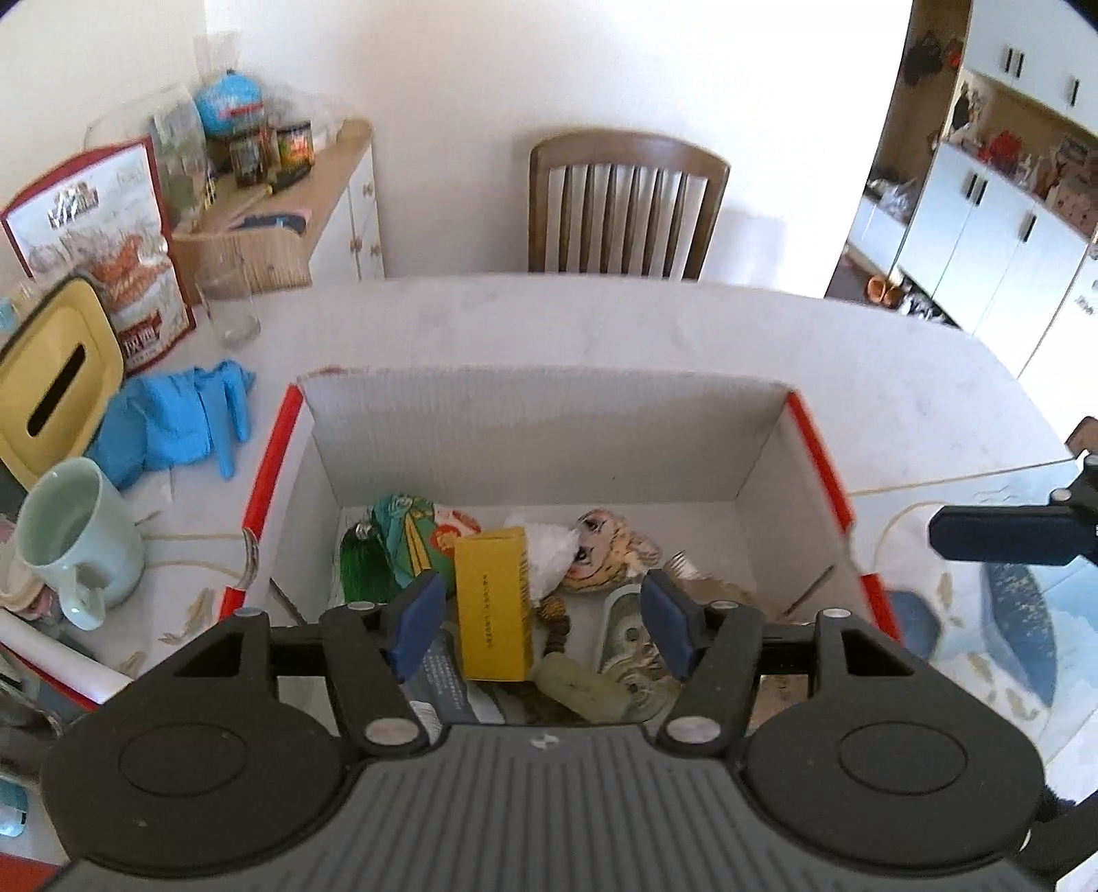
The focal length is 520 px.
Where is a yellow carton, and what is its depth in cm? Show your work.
Location: (489, 562)
Edges: (458, 608), (529, 603)
Apparent size = sqrt((529 - 458)**2 + (608 - 603)**2) = 71 px
Physical size ~ 3.3 cm
Distance from the camera = focal length * physical size / apparent size = 520 * 3.3 / 71 = 24.2 cm
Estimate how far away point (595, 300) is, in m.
0.507
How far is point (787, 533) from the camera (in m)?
0.269
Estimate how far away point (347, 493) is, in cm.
31.1
